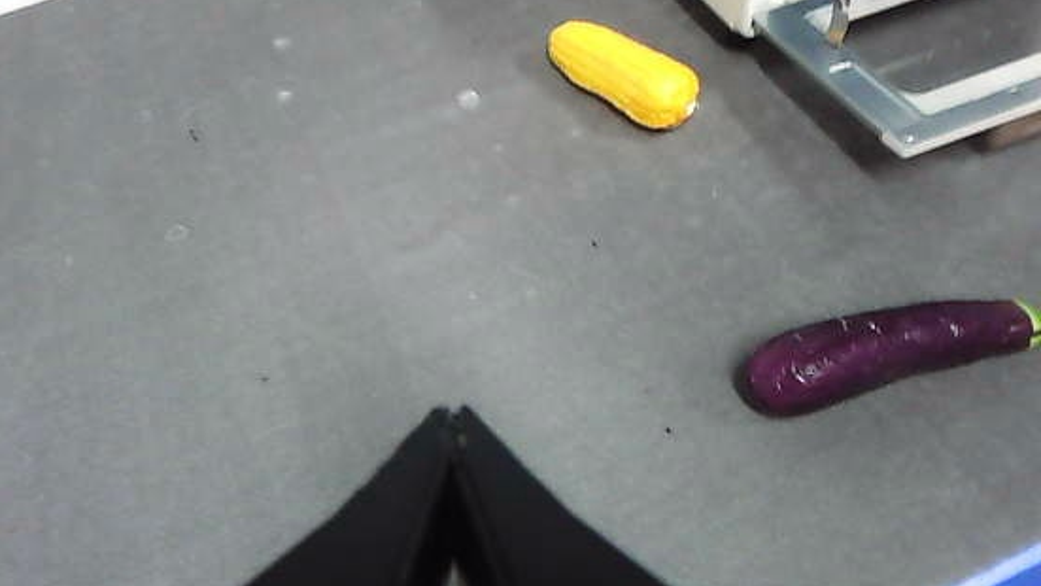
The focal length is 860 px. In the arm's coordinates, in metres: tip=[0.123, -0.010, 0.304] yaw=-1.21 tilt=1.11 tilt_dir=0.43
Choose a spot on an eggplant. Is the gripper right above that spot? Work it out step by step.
Eggplant: pixel (881, 350)
Spot straight below the gripper: below the image
Error right in the image: about 0.176 m
Error up in the image: about 0.192 m
Image right, in the arm's axes = (cos(yaw), sin(yaw)) = (cos(-1.21), sin(-1.21)) = (0.353, -0.936)
Image up, in the arm's axes = (-sin(yaw), cos(yaw)) = (0.936, 0.353)
Move = error right * image right + error up * image up = 0.176 * (0.353, -0.936) + 0.192 * (0.936, 0.353) = (0.242, -0.097) m
Goal = tip + move = (0.123, -0.010) + (0.242, -0.097) = (0.365, -0.107) m
Length of the move = sqrt(0.242^2 + (-0.097)^2) = 0.261 m
Lined up (within 0.02 m)? 0.261 >= 0.02, so no
